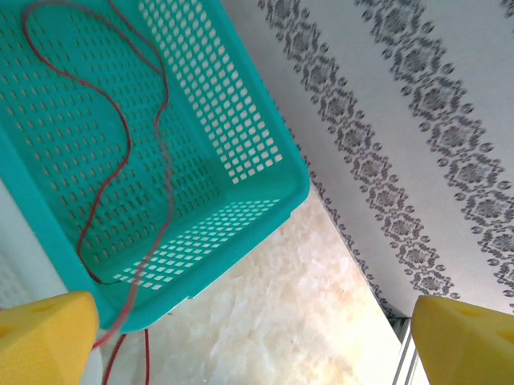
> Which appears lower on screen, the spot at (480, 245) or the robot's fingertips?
The robot's fingertips.
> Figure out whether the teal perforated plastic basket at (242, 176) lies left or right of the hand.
Left.
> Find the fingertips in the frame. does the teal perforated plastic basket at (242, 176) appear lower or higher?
Higher.
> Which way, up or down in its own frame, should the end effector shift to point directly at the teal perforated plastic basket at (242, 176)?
Down.
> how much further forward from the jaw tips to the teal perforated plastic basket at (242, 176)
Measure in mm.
Approx. 297 millimetres.
